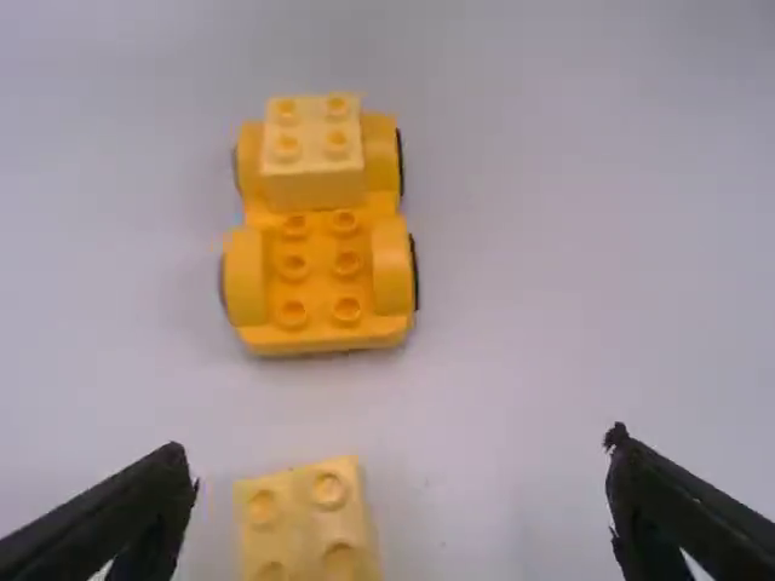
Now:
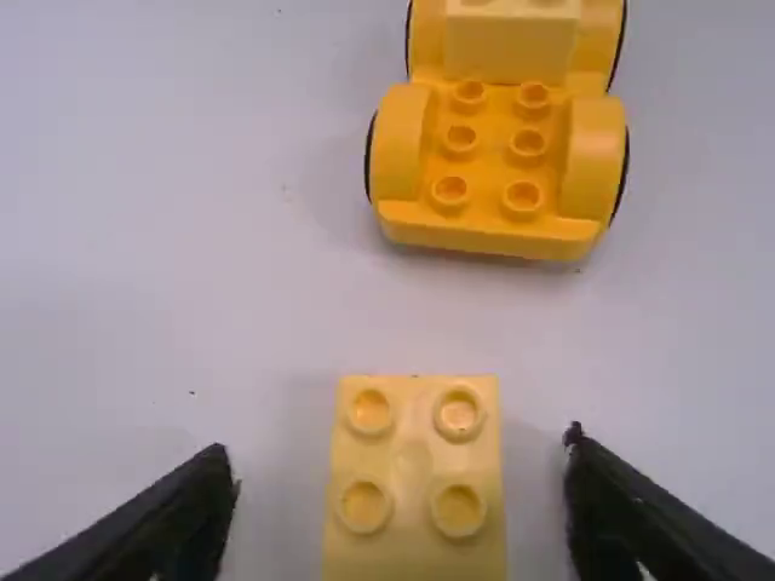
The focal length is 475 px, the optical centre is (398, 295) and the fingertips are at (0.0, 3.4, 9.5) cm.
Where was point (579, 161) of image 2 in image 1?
[380, 276]
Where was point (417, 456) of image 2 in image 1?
[304, 530]
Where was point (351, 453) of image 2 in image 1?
[256, 543]
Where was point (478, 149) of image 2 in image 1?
[309, 271]
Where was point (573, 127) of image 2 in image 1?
[373, 250]
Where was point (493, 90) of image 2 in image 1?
[314, 216]
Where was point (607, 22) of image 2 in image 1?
[387, 153]
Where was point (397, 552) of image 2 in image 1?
out of view
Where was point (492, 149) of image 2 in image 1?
[319, 269]
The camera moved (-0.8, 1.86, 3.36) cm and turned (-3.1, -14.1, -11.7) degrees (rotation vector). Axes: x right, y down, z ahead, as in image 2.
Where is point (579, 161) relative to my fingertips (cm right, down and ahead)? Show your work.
In image 1: (380, 276)
Lens distortion: small
Without the rotation = (380, 276) rotated by (3.1, 14.1, 11.7) degrees = (505, 258)
Parallax in y = 258 − 161 = 97 px
Pixels from centre = 258 − 295 = -37 px
Depth = (focal length × move down − pixels from centre × move ahead) ÷ parallax = (475 × 1.86 − (-37) × 3.36) ÷ 97 = (883.5 − (-124.32)) ÷ 97 = 1007.82 ÷ 97 = 10.4 cm
Right of the camera = (x − centre x) × depth ÷ focal length = (579 − 398) × 10.4 ÷ 475 = 4.0 cm
Down from the camera = (y − centre y) × depth ÷ focal length = (161 − 295) × 10.4 ÷ 475 = -2.9 cm
Offset = (right, down, depth) − fingertips = (4.0, -2.9, 10.4) − (0.0, 3.4, 9.5) = (4.0, -6.3, 0.9) cm
Is that point where the fingertips would close? no
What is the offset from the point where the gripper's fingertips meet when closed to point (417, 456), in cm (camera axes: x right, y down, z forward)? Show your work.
In image 1: (304, 530)
Lens distortion: small
Without the rotation = (304, 530) rotated by (3.1, 14.1, 11.7) degrees = (382, 482)
Parallax in x = 382 − 417 = -35 px
Pixels from centre = 382 − 398 = -16 px
Depth = (focal length × move right − pixels from centre × move ahead) ÷ parallax = (475 × (-0.8) − (-16) × 3.36) ÷ (-35) = (-380 − (-53.76)) ÷ (-35) = -326.24 ÷ (-35) = 9.3 cm
Right of the camera = (x − centre x) × depth ÷ focal length = (417 − 398) × 9.3 ÷ 475 = 0.4 cm
Down from the camera = (y − centre y) × depth ÷ focal length = (456 − 295) × 9.3 ÷ 475 = 3.2 cm
Offset = (right, down, depth) − fingertips = (0.4, 3.2, 9.3) − (0.0, 3.4, 9.5) = (0.4, -0.2, -0.2) cm
Is that point where the fingertips would close? yes
